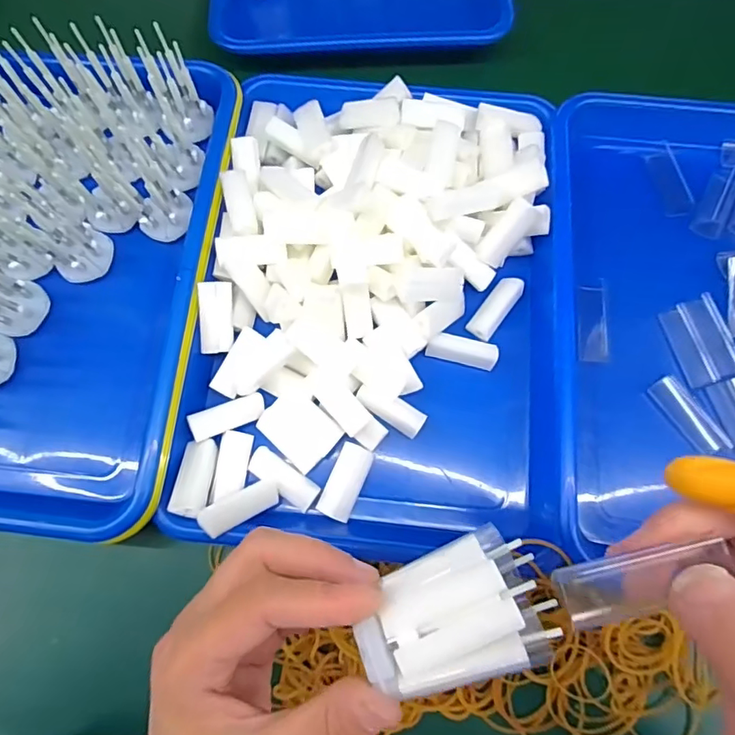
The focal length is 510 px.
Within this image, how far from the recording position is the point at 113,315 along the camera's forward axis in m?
0.340

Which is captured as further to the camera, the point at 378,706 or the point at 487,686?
the point at 487,686

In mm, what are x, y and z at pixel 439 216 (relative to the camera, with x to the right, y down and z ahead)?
(46, -97, 328)

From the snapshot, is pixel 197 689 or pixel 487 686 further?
pixel 487 686

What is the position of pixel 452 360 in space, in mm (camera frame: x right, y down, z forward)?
(56, -5, 339)

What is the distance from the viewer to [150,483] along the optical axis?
28.6 cm

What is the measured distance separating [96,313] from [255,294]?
11.2cm

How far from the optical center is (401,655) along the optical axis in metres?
0.177

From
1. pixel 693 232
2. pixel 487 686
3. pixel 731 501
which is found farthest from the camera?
pixel 693 232

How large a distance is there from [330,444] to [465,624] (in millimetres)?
161

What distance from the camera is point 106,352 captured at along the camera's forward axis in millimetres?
335

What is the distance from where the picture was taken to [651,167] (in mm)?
383

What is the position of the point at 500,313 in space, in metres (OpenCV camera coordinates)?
(0.089, -0.037, 0.343)

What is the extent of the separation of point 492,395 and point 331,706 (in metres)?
0.214

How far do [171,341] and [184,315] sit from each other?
0.018 m

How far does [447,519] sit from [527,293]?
163mm

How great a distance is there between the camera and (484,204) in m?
0.337

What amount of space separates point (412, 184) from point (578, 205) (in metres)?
0.132

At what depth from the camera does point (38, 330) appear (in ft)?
1.103

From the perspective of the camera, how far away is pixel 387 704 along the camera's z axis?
0.174 meters

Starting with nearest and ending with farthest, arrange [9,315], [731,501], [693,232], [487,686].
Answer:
[731,501]
[487,686]
[9,315]
[693,232]

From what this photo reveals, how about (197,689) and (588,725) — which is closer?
(197,689)

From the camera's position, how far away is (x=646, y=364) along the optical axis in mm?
341
